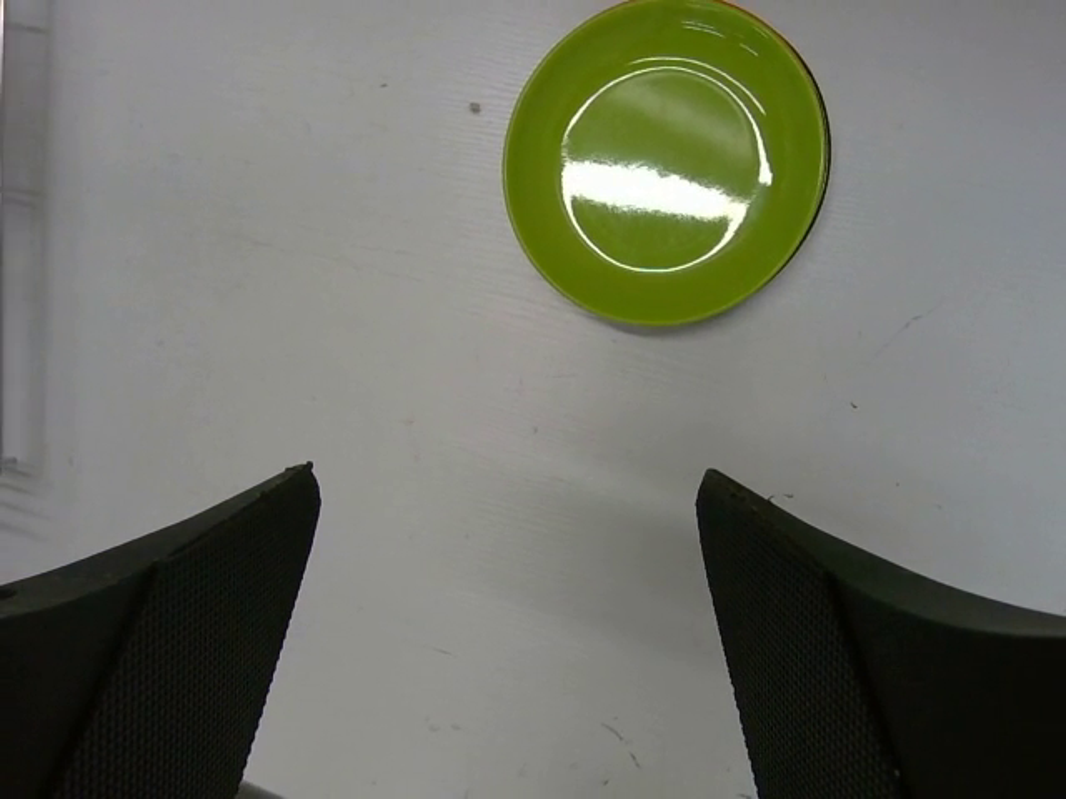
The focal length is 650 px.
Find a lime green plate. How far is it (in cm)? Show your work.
Position in the image: (668, 153)
Endpoints: (505, 162), (828, 162)
Span in pixels = 828 − 505 = 323 px
True span ≈ 15.3 cm
Depth = focal length × true span / span in pixels = 650 × 15.3 / 323 = 30.8 cm
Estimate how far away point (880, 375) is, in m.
0.328
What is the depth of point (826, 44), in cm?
30.9
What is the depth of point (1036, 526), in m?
0.323
